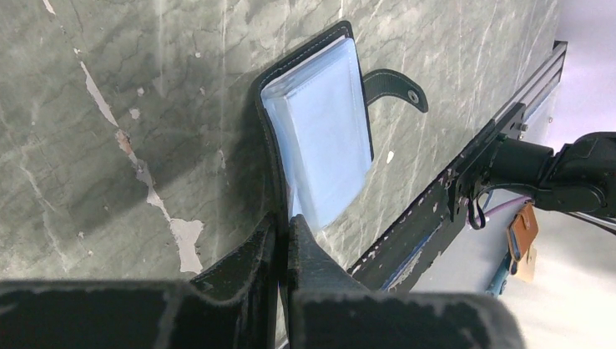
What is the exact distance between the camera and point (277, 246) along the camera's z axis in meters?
0.111

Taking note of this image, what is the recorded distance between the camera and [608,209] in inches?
14.10

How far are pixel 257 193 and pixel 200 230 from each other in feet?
0.122

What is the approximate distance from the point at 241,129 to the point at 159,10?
65 mm

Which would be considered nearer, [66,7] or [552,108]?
[66,7]

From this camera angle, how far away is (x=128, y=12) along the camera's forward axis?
5.04 inches

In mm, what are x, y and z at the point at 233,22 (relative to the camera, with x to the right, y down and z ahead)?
(-33, -67, 159)

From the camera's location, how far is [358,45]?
0.223m

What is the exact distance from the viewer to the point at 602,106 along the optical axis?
1.983ft

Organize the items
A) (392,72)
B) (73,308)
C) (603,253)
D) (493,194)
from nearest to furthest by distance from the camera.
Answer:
(73,308) → (392,72) → (493,194) → (603,253)

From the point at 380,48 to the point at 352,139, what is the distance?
71mm

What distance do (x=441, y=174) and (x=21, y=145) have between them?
0.355m

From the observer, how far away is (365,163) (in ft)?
0.754

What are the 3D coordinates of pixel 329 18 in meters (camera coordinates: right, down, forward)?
(0.012, -0.086, 0.199)

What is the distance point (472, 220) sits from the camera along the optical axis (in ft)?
1.352

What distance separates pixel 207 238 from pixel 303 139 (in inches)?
2.81

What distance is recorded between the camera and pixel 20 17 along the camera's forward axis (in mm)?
108

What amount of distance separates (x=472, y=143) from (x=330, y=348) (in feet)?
1.417

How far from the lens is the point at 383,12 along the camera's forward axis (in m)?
0.231

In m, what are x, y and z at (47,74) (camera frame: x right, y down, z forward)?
(-0.086, -0.033, 0.117)

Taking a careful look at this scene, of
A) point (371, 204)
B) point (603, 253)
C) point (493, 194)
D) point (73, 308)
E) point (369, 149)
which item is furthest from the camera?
point (603, 253)

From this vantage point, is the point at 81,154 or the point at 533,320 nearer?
the point at 81,154
